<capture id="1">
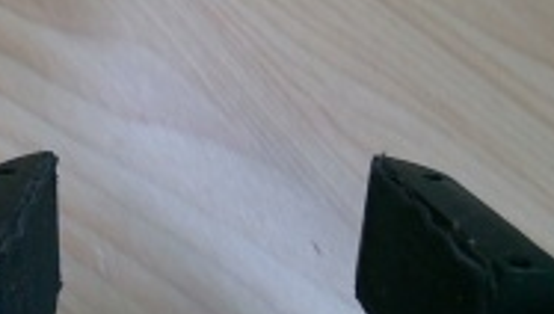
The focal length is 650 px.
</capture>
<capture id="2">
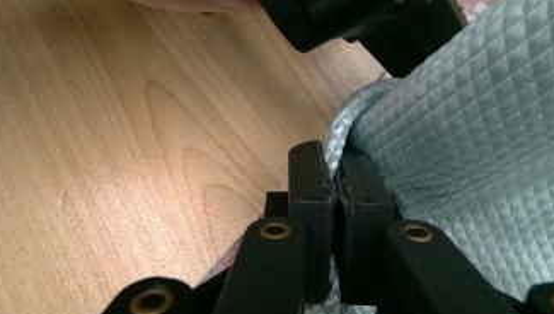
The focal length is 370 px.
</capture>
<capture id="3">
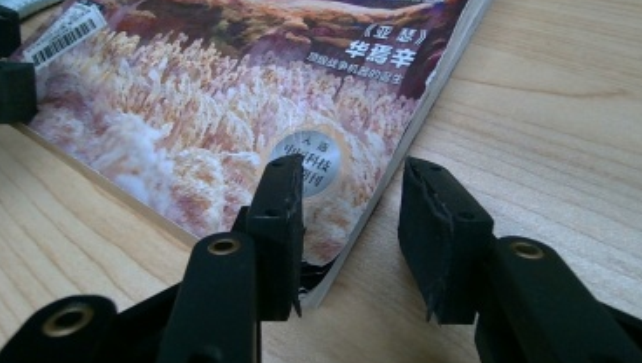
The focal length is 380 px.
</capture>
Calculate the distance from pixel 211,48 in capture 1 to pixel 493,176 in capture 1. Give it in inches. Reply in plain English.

Taking depth into account, pixel 211,48 in capture 1 and pixel 493,176 in capture 1 are 3.5 inches apart.

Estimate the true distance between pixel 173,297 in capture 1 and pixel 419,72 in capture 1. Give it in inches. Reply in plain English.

Straight-line distance, pixel 173,297 in capture 1 to pixel 419,72 in capture 1: 4.0 inches.

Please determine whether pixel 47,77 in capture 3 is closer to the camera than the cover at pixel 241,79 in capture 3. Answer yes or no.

no

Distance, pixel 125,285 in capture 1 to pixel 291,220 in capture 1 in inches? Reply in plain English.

The 3D distance between pixel 125,285 in capture 1 and pixel 291,220 in capture 1 comes to 1.9 inches.

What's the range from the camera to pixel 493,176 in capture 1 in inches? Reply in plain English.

The distance between the lens and pixel 493,176 in capture 1 is 7.9 inches.

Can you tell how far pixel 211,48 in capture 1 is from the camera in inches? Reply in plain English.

As far as I can tell, pixel 211,48 in capture 1 is 7.5 inches from the camera.

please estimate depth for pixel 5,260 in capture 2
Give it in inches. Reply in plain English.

Seen from the camera, pixel 5,260 in capture 2 lies at a depth of 4.8 inches.

